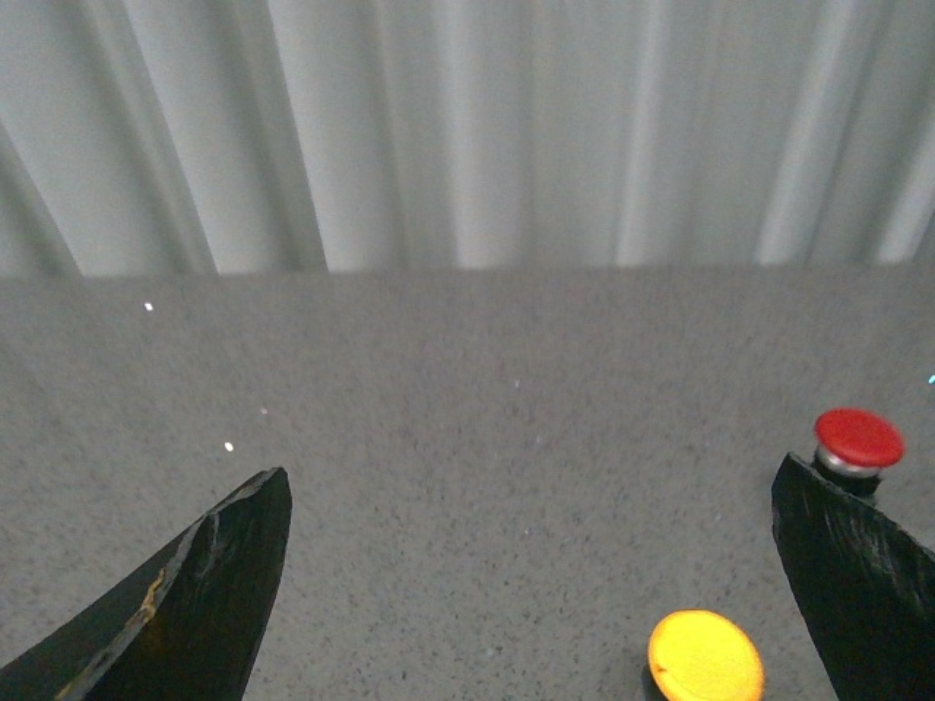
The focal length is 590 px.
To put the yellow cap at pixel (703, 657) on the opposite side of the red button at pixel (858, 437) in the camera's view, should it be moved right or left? right
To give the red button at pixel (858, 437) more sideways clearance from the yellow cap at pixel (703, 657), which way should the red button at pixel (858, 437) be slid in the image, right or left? right
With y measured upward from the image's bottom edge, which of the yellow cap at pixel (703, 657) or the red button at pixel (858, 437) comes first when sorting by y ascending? the yellow cap
